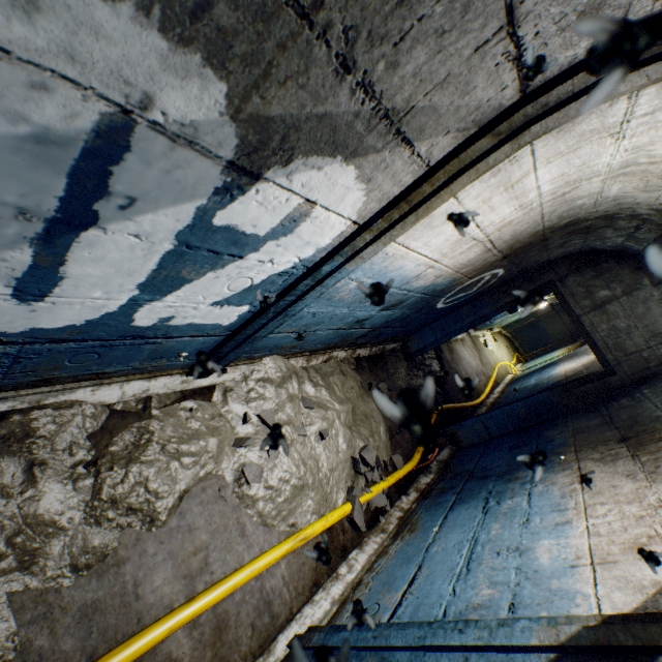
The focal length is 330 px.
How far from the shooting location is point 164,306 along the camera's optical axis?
1321mm

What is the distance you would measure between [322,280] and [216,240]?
2.04 feet

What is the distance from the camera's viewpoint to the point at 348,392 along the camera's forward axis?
3449 mm

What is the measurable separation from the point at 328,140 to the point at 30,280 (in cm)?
90

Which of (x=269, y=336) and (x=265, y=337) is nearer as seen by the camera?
(x=265, y=337)

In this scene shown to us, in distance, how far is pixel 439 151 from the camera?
115 cm

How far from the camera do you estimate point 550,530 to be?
185 cm

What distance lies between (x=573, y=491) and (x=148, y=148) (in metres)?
2.81

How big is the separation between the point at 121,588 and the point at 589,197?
3.34 m

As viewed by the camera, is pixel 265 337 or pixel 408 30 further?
pixel 265 337

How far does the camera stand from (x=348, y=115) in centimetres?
85

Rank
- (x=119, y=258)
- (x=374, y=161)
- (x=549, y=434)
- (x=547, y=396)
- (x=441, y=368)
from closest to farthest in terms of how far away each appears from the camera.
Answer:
(x=119, y=258), (x=374, y=161), (x=549, y=434), (x=547, y=396), (x=441, y=368)

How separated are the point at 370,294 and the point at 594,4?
107 centimetres

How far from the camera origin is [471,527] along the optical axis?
229 cm

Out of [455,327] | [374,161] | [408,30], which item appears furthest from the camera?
[455,327]

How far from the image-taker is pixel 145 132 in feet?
2.23

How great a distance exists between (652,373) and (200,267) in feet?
15.0

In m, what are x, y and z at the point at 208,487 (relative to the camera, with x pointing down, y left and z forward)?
(0.95, 0.74, 2.01)

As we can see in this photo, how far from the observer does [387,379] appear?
4.43 m

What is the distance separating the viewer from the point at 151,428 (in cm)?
189

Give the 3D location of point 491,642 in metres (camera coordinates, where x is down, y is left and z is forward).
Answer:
(1.16, -0.60, 1.23)

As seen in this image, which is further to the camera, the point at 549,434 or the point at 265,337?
the point at 549,434

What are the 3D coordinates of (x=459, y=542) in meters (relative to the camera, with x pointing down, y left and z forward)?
(1.38, -0.84, 2.16)
